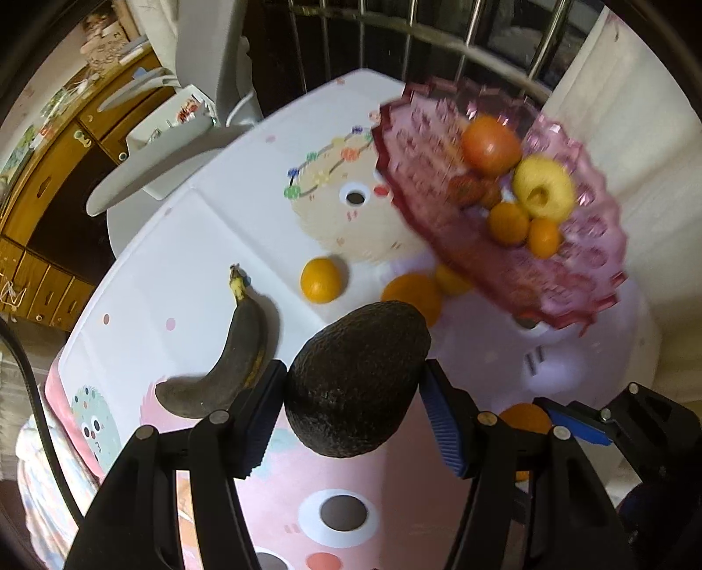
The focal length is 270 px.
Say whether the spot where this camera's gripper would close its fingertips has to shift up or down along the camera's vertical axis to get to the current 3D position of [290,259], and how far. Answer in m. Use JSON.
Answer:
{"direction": "up", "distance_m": 0.069}

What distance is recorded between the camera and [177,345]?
216 millimetres

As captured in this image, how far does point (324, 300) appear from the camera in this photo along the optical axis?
20.7 cm

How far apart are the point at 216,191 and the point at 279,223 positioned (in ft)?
0.312

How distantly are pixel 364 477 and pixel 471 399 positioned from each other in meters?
0.153

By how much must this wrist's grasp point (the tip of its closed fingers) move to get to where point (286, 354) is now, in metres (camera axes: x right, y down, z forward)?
(-0.051, 0.011, 0.083)

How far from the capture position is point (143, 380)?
0.679ft

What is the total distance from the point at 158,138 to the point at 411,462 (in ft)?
1.657

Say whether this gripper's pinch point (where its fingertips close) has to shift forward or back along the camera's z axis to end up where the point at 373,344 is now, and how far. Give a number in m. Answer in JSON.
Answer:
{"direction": "back", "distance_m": 0.023}

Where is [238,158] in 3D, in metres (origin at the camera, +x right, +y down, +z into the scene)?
(-0.131, -0.164, 0.270)

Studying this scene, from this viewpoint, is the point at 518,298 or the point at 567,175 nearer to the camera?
the point at 518,298

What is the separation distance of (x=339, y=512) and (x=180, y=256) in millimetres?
287

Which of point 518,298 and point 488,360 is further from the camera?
point 488,360

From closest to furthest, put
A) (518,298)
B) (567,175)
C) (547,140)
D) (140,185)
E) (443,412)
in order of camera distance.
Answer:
(443,412) → (518,298) → (567,175) → (547,140) → (140,185)

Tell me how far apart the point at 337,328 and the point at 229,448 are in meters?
0.066

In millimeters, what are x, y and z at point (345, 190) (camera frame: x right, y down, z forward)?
(-4, -105, 252)

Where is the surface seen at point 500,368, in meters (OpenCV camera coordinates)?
(0.133, 0.062, 0.206)

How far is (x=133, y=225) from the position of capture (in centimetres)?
48.1

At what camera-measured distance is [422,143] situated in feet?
0.747

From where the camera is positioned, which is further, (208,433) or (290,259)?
(290,259)

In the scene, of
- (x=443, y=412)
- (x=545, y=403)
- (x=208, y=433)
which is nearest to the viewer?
(x=208, y=433)

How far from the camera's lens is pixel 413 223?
163 millimetres

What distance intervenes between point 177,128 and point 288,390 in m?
0.412

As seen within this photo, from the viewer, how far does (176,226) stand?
249 millimetres

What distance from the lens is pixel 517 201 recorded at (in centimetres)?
23.3

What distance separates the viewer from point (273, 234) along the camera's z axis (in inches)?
9.51

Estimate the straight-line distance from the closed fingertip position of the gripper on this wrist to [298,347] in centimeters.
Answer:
9.4
